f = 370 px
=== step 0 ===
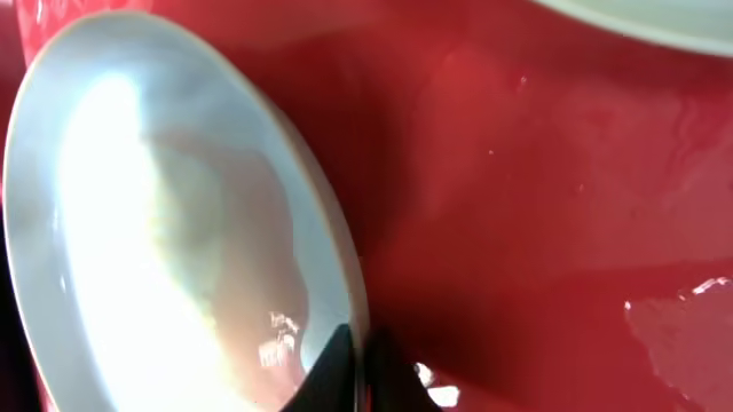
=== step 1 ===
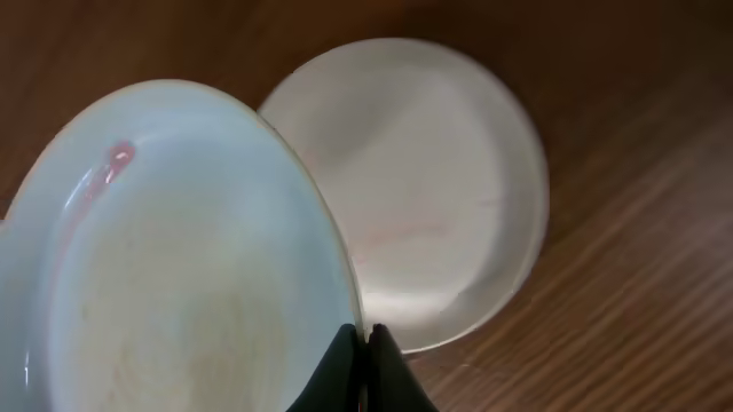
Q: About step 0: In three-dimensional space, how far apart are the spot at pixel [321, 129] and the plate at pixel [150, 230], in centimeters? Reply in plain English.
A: Just about 8.3 cm.
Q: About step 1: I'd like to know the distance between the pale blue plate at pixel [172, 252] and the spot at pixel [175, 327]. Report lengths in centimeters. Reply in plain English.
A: Roughly 2.8 cm in a straight line.
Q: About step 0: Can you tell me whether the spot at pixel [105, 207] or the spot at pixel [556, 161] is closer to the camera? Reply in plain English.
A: I'd say the spot at pixel [556, 161].
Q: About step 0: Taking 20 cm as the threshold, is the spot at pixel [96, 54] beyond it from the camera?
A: No
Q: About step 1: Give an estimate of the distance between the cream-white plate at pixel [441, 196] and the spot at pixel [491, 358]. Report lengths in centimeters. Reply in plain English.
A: I'd say 10.2 cm.
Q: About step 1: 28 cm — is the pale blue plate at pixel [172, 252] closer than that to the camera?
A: Yes
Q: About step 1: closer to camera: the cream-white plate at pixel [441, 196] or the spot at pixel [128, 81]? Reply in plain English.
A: The closer one is the cream-white plate at pixel [441, 196].
